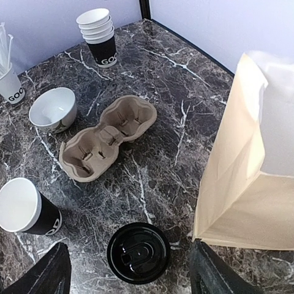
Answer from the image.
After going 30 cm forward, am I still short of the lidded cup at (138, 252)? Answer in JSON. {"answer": false}
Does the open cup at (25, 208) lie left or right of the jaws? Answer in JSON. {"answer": "left"}
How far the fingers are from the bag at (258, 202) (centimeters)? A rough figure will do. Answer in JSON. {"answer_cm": 9}
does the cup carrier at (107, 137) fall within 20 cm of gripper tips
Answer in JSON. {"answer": false}
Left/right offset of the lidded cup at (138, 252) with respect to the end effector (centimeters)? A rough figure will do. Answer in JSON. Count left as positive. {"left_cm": -1}
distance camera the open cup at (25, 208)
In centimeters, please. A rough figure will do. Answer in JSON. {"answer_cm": 27}
